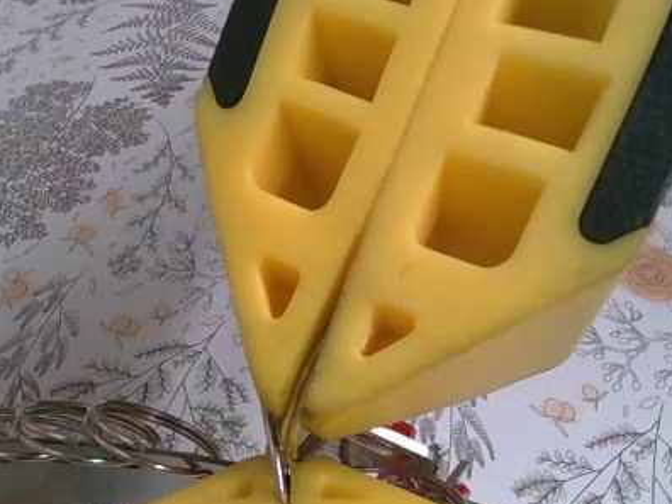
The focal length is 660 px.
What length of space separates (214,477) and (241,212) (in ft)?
0.110

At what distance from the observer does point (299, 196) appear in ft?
0.276

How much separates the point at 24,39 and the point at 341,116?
490 millimetres

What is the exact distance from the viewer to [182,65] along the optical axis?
0.465 m

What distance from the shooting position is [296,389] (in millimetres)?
73

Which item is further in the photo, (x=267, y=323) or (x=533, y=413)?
(x=533, y=413)

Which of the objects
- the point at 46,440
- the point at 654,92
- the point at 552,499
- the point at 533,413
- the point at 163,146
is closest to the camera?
the point at 654,92

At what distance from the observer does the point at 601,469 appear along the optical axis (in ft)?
0.931

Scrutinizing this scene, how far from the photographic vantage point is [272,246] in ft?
0.240

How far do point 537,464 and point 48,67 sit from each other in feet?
1.317

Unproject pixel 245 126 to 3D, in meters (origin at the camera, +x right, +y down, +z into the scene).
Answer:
(-0.011, -0.014, 0.075)

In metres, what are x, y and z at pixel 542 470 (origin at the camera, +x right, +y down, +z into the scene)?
(0.084, 0.090, 0.281)

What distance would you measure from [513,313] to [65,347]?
0.279m

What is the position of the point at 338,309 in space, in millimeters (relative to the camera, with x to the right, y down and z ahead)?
(0, 6, 71)

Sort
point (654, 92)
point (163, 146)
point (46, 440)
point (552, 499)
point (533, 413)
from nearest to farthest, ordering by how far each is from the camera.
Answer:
point (654, 92) → point (46, 440) → point (552, 499) → point (533, 413) → point (163, 146)

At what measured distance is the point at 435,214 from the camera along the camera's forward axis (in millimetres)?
74

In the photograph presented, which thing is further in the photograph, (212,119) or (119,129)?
(119,129)

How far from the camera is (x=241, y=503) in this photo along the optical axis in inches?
2.96

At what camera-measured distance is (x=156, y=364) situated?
0.300 meters

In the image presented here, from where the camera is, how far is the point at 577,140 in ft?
0.233

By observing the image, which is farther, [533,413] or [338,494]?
[533,413]

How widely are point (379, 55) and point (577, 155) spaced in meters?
0.024

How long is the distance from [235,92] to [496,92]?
2.9cm
